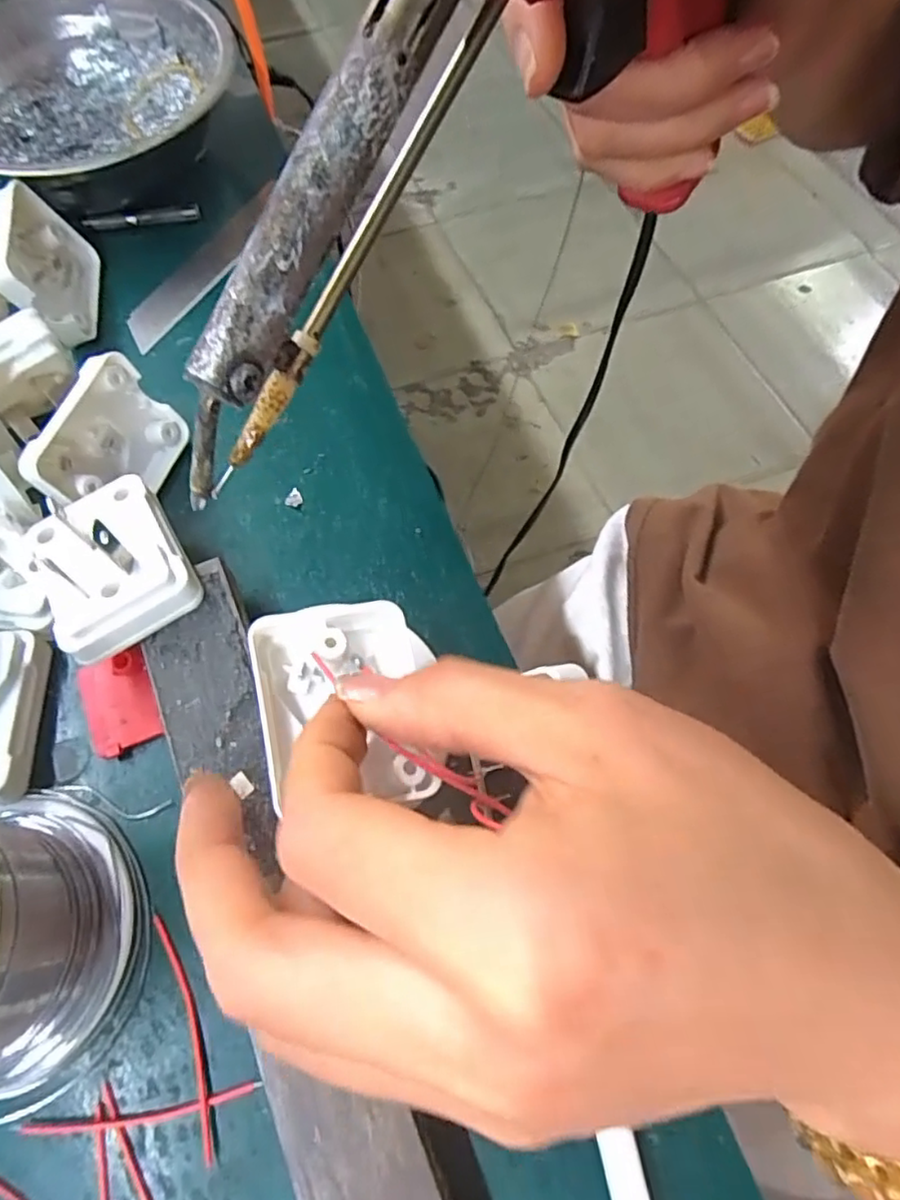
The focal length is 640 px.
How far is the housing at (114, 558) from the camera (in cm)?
17.8
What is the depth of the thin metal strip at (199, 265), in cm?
26.1
